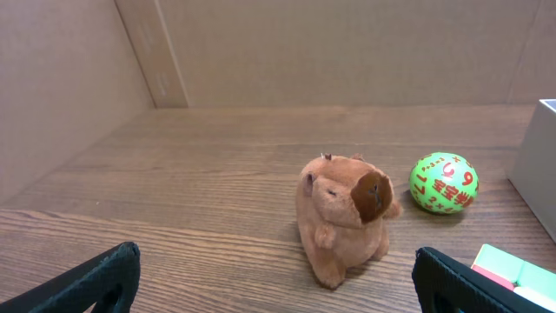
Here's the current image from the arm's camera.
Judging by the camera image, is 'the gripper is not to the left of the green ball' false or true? False.
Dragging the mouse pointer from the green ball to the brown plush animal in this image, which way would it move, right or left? Left.
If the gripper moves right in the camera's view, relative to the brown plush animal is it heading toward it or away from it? Toward it.
